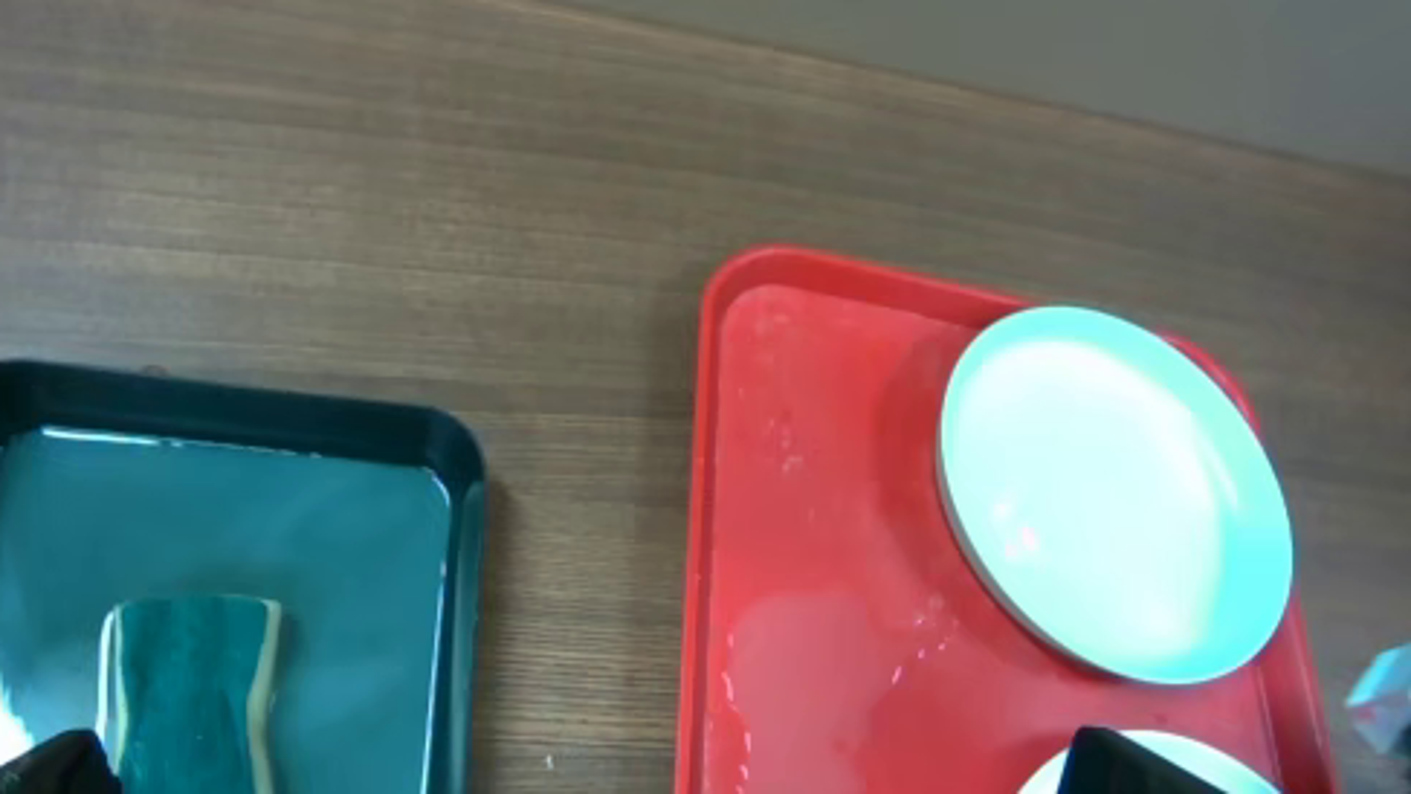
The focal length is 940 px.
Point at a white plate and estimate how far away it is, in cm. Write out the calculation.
Location: (1119, 520)
Edges: (967, 351), (1262, 647)
Size in pixels = sqrt((1262 - 967)^2 + (647 - 351)^2) = 418 px
Real size: about 18.3 cm
Depth = focal length * real size / size in pixels = 940 * 18.3 / 418 = 41.2 cm
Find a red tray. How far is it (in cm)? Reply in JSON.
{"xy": [882, 705], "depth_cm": 38.3}
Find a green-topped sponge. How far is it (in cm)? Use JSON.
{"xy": [186, 647], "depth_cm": 30.6}
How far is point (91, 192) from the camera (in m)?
0.394
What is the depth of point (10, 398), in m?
0.327
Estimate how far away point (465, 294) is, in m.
0.416
